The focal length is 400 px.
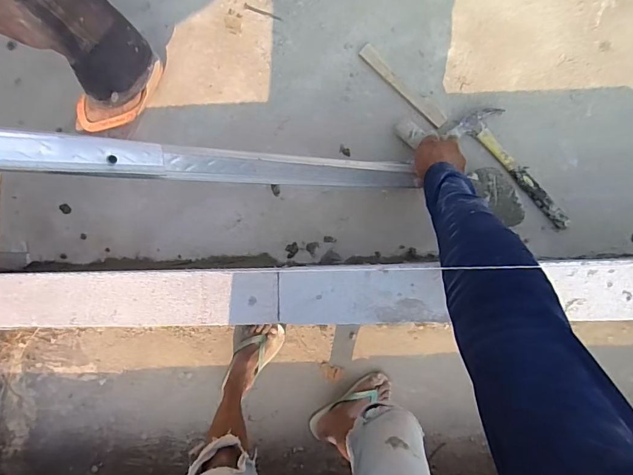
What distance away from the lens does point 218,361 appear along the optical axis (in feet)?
4.068

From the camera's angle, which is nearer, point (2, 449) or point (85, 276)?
point (85, 276)

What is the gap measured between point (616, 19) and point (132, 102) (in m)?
0.877

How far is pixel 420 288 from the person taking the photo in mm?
515

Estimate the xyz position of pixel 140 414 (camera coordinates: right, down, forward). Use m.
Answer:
(-0.553, 0.556, 1.242)

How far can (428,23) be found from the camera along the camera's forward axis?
0.739 m

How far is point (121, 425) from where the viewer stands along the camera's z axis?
1.244m

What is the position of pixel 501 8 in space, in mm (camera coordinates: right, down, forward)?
(330, -410, 722)

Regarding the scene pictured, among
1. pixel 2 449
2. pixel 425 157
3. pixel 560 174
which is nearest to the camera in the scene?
pixel 425 157

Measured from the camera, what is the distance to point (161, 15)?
76.3 centimetres

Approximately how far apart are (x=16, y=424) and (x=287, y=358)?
0.889 meters

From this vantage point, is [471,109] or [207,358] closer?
[471,109]

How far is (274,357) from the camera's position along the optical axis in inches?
48.34

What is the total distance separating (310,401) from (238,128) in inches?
33.48

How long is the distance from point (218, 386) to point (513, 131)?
1060mm

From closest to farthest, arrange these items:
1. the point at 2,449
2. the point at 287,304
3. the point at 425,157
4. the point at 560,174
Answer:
the point at 287,304, the point at 425,157, the point at 560,174, the point at 2,449

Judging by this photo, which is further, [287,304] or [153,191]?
[153,191]

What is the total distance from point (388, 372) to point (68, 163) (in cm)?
108.0

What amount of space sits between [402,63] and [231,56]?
321 mm

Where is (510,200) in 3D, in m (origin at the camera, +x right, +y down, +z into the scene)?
(0.331, -0.064, 0.692)

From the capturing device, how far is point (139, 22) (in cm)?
75.8

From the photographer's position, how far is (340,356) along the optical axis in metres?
1.215

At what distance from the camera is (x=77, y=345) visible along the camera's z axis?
1.254m
